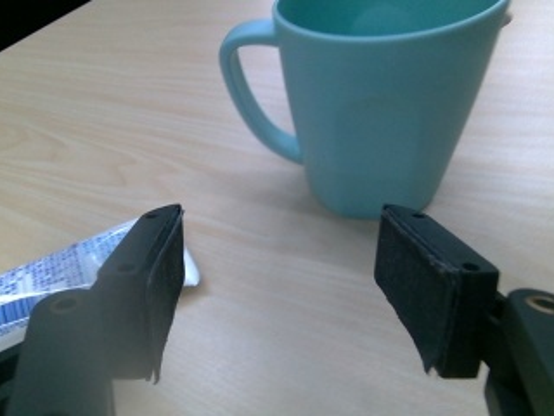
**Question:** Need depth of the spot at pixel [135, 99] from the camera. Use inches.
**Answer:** 12.9 inches.

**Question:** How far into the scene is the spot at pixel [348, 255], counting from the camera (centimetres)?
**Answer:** 18.9 centimetres.

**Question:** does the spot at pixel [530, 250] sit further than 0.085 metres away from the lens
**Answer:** Yes.

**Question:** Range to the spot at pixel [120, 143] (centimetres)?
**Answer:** 28.5 centimetres.

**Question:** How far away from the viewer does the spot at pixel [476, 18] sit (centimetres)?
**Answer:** 12.3 centimetres.

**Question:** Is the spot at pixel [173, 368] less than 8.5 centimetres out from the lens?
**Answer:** No.

